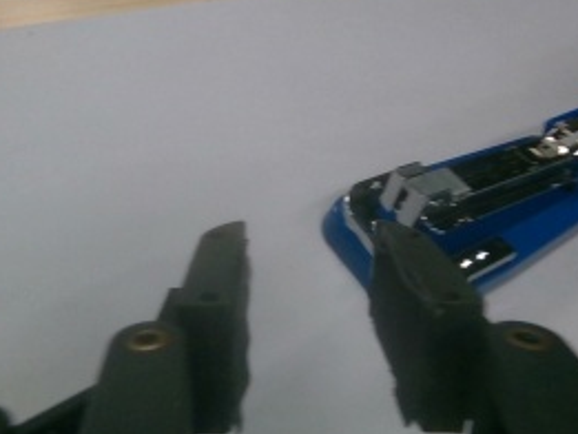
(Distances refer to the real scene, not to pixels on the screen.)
Input: What's the length of the vector from the spot at pixel <353, 399> to the spot at pixel <514, 362>?
Output: 3.3 in
Input: Please report the distance between the lens and the spot at pixel <435, 1>.
Output: It's roughly 14.7 in from the lens.
Input: What's the depth of the spot at pixel <5, 83> in this frame?
Output: About 8.7 in from the camera.
Input: Could you estimate how far the spot at pixel <382, 25> is from the camera?
Output: Maybe 12.9 in.
Input: Can you estimate how far the spot at pixel <5, 83> is from the spot at pixel <559, 390>?
Output: My estimate is 9.7 in.
Input: how far between the spot at pixel <574, 52> and the spot at pixel <435, 1>
Output: It's about 4.1 in.
Input: Can you tell how far the spot at pixel <559, 390> is from the camera?
Output: About 2.5 in from the camera.
